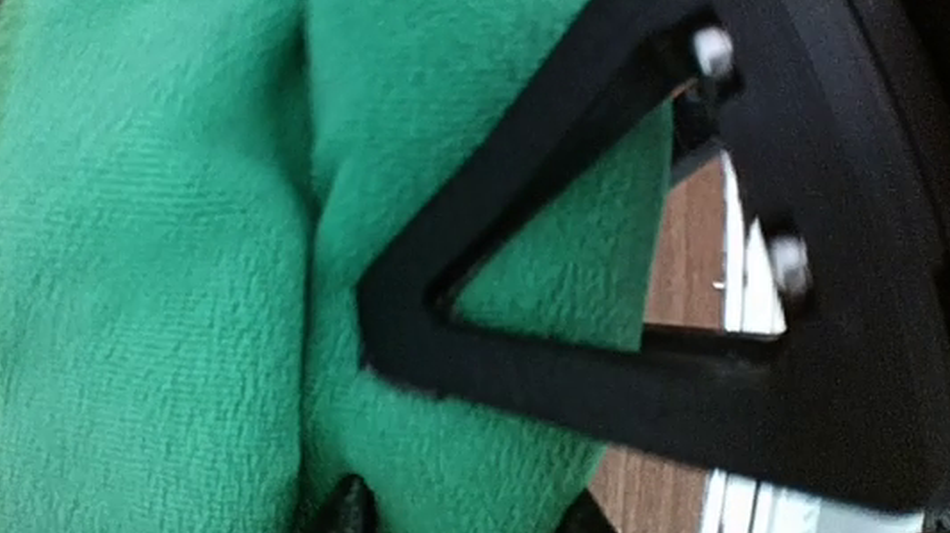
- fingertips to the green cloth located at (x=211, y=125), forward component along the approach axis only?
A) 1.8 centimetres B) 0.4 centimetres C) 3.9 centimetres D) 0.8 centimetres
- A
- gripper has to go left to reach the green cloth?
A) Yes B) No
- A
